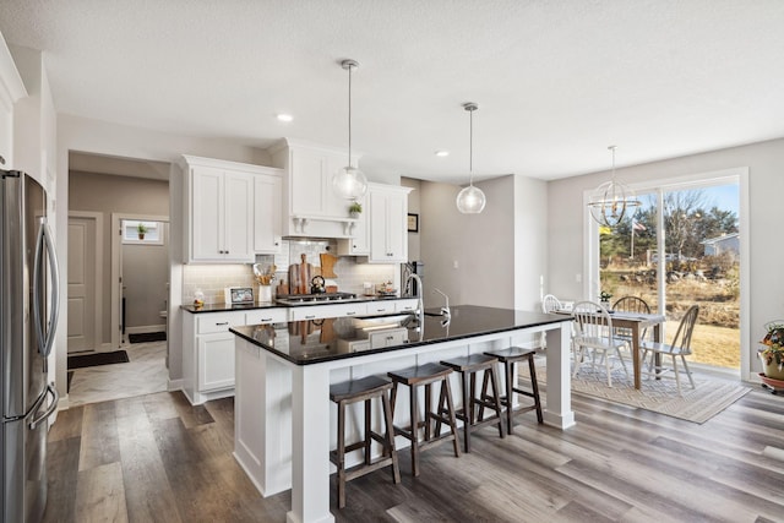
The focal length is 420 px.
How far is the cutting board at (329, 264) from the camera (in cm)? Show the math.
Edge pixels: (328, 253), (328, 278)
Real size ≈ 32.5 cm
Apparent size = 278 - 253 = 25 px
Distance from the camera = focal length × real size / apparent size = 420 × 32.5 / 25 = 546.0 cm
